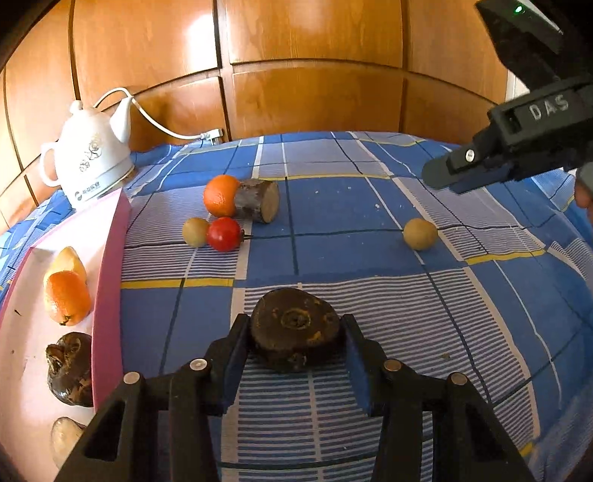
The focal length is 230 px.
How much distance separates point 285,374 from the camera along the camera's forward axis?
9.5cm

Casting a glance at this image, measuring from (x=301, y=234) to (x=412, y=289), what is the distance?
93mm

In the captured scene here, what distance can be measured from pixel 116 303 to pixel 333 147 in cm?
35.1

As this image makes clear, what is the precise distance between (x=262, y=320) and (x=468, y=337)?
4.75 inches

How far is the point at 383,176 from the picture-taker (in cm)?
26.9

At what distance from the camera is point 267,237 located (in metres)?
0.18

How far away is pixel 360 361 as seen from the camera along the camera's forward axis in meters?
0.07

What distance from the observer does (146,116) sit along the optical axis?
302 millimetres

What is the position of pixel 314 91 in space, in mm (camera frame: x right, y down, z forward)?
(37, -305, 398)

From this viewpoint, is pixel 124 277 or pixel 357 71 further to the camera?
pixel 357 71

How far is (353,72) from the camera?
1.228 feet

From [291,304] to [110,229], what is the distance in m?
0.16

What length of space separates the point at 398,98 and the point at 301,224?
1.432 ft

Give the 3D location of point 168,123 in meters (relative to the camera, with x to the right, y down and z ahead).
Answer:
(-0.271, -0.257, 0.395)

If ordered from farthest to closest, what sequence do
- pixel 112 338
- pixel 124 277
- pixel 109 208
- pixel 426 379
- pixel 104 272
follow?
pixel 109 208 > pixel 124 277 > pixel 104 272 > pixel 112 338 > pixel 426 379

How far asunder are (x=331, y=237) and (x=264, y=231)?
54mm

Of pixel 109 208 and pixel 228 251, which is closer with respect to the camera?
pixel 228 251

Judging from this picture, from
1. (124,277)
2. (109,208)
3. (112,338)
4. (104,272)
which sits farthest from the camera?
(109,208)

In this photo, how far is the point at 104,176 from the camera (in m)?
0.27

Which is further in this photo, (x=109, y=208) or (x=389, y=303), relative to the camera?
(x=109, y=208)

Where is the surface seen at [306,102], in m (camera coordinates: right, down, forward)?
(0.020, -0.284, 0.412)

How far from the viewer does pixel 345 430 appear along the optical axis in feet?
0.24

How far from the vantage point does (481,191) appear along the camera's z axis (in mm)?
260
